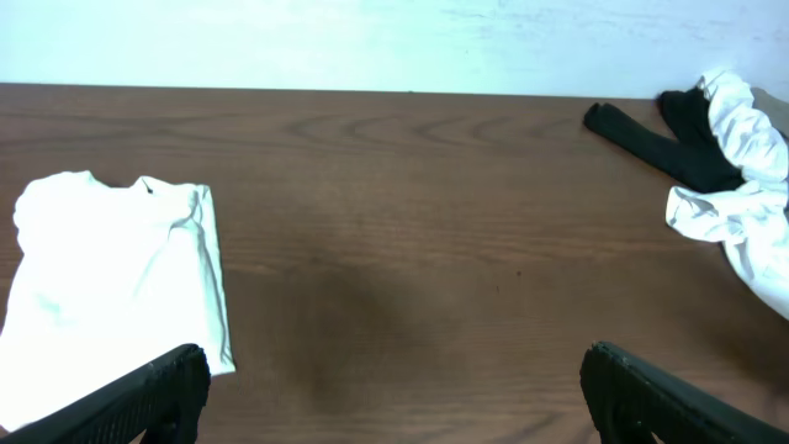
The garment at (116,297) sideways from the fingers: how far (cm)?

Left 27 centimeters

Tell me the distance between the camera and the garment at (116,297). (in cm)

~38 centimeters

